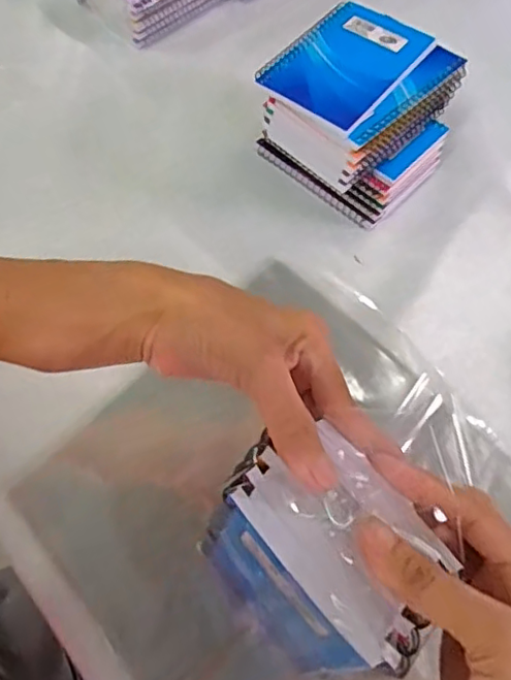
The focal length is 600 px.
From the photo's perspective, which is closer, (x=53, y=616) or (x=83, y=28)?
(x=53, y=616)

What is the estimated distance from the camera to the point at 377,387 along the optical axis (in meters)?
0.457

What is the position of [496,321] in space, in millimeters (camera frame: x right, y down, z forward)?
(183, -18, 485)

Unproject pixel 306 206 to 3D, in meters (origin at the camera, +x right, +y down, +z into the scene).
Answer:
(0.044, -0.116, 0.515)

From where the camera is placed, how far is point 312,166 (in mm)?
461

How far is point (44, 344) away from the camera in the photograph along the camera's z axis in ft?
0.983

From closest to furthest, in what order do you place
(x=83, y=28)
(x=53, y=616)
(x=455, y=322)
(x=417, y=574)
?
1. (x=417, y=574)
2. (x=53, y=616)
3. (x=455, y=322)
4. (x=83, y=28)

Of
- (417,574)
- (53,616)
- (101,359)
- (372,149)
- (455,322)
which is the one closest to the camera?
(417,574)

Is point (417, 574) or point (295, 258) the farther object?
point (295, 258)

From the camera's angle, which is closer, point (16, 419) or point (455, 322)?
point (16, 419)

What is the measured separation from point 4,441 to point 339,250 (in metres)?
0.288

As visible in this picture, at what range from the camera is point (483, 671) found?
24.9 centimetres

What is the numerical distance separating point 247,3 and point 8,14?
10.61 inches

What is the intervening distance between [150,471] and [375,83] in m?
0.353

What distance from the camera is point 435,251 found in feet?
1.682

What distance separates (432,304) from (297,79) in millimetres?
204

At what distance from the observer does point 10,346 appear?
30.1cm

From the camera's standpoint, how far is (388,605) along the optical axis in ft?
0.907

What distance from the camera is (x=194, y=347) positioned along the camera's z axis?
0.292 m

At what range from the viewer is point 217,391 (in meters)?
0.535

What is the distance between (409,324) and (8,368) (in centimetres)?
30.3

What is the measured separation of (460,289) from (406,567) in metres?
0.280

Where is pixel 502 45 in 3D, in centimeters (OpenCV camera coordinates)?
(27.3, -32.3, 63.4)
